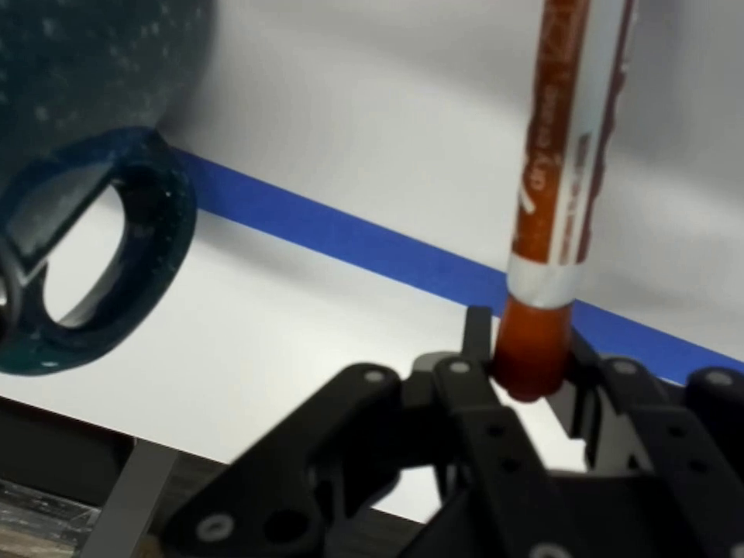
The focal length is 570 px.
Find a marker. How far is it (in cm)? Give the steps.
Pixel: (556, 170)
Edges: (519, 191), (595, 203)
Apparent span = √((595 − 519)² + (203 − 191)²) = 77 px
True span ≈ 1.7 cm
Depth = focal length × true span / apparent span = 570 × 1.7 / 77 = 12.6 cm
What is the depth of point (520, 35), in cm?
12.9
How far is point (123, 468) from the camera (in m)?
0.84
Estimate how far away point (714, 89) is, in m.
0.13
